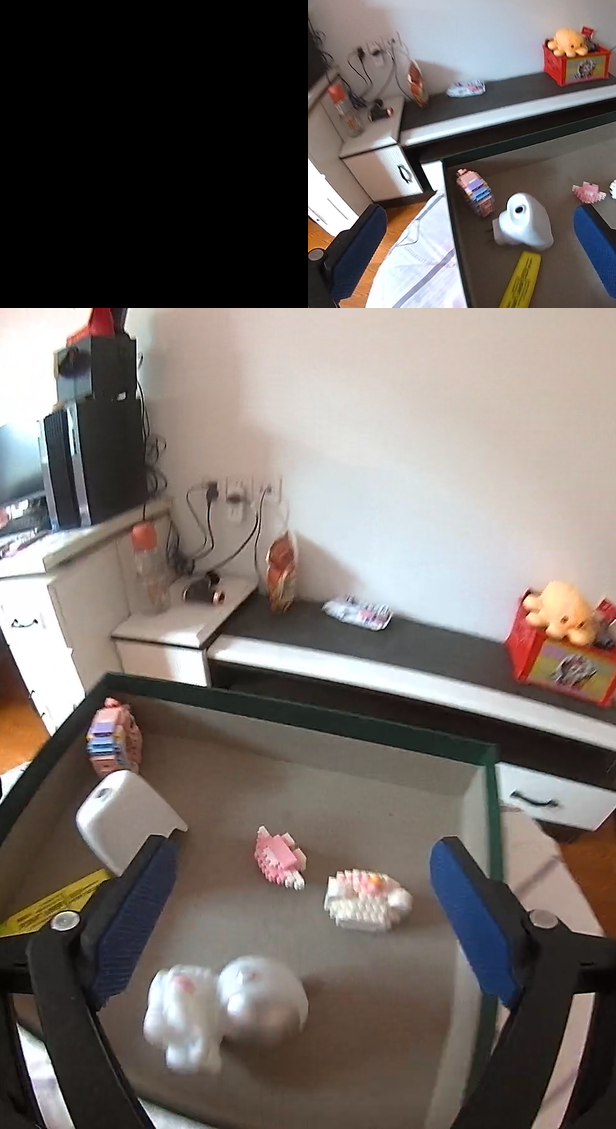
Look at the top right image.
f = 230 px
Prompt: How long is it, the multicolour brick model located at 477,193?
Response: 6.0 centimetres.

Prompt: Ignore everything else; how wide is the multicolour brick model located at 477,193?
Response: 2.7 centimetres.

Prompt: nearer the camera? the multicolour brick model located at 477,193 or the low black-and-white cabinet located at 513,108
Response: The multicolour brick model.

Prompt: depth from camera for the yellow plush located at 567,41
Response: 96.7 centimetres.

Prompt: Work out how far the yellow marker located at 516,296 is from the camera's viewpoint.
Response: 17.5 centimetres.

